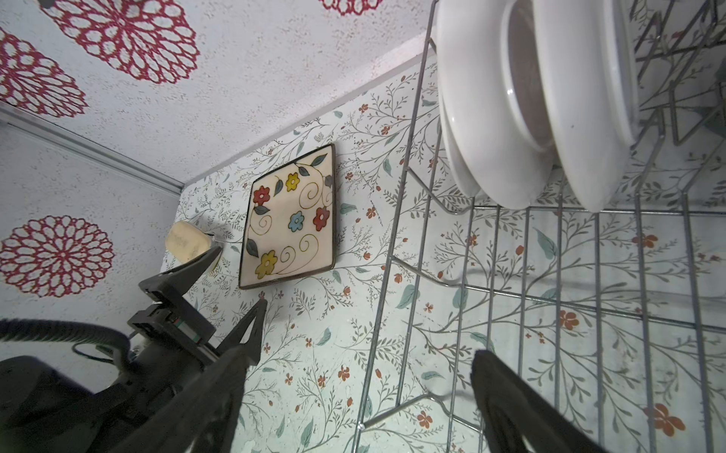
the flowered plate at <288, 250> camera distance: 425 mm
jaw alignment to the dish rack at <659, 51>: right: 304 mm, then up: 116 mm
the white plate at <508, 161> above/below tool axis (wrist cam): up: 40 mm
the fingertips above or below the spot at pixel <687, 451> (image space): above
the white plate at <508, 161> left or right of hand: right
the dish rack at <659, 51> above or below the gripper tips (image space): above
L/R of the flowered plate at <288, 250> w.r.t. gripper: left
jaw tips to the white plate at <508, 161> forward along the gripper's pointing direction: 122 mm
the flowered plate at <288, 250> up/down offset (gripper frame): down: 146 mm
